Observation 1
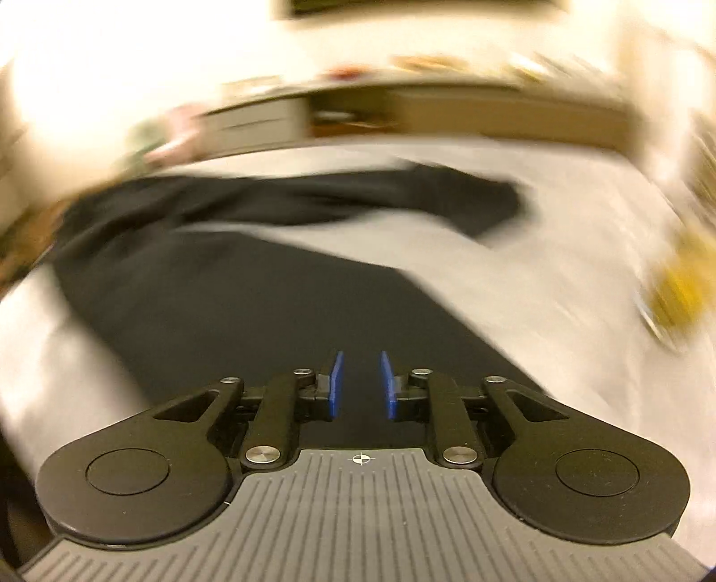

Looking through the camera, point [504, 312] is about 23.8 centimeters away.
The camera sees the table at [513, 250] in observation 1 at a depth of 29.0 centimeters.
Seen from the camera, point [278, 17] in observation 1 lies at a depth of 134.4 centimeters.
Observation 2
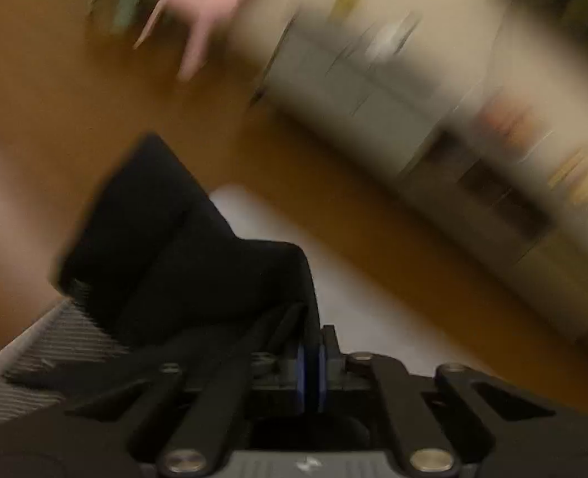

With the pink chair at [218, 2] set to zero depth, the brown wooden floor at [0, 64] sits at -35.6 centimeters.
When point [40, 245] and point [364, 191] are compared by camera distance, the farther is point [364, 191].
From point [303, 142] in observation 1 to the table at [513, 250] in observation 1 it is 157.1 centimeters.
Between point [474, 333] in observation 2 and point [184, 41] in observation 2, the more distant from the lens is point [184, 41] in observation 2.
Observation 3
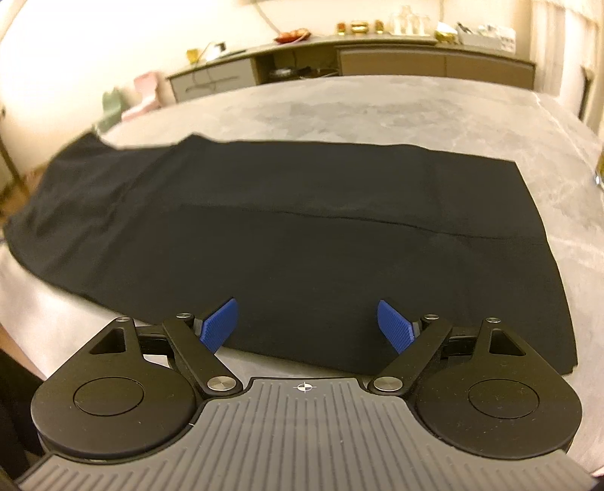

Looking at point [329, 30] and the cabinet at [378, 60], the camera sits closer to the cabinet at [378, 60].
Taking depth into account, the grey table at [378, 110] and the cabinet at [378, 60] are 118.2 centimeters apart.
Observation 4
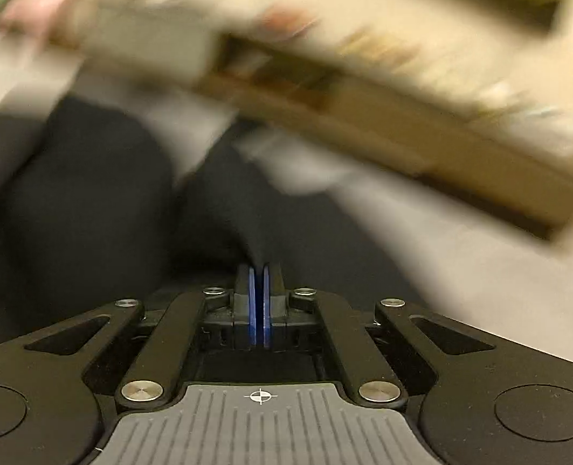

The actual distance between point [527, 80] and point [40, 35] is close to 248.7 centimeters.
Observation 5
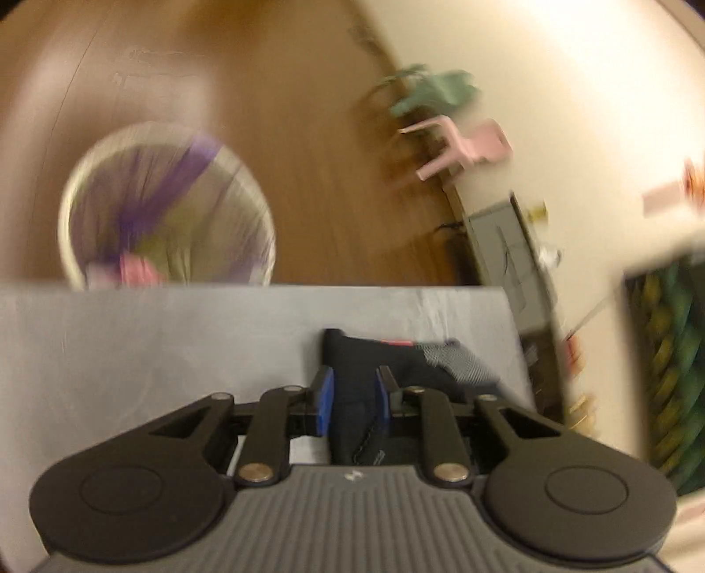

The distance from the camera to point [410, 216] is 158.0 centimeters.
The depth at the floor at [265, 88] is 103.7 centimeters.
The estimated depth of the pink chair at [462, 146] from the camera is 187.5 centimeters.
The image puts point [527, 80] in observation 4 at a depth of 159.6 centimeters.
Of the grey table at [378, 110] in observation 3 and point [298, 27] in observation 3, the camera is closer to the grey table at [378, 110] in observation 3.
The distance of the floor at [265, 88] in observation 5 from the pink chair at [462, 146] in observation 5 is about 132.4 centimeters.
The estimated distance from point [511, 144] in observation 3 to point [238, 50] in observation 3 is 186.0 centimeters.
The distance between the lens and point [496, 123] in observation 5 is 184.0 centimeters.
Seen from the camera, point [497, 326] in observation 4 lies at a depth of 36.8 centimeters.
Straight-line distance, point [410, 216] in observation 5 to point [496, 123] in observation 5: 103.5 centimeters.
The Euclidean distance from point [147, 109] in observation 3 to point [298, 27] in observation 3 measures 133.6 centimeters.
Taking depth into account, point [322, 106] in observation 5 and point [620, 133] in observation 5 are 174.2 centimeters apart.
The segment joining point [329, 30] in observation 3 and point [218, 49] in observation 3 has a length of 73.9 centimeters.
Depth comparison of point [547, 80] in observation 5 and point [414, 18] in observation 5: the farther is point [414, 18] in observation 5.
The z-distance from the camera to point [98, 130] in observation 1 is 209.8 centimeters.
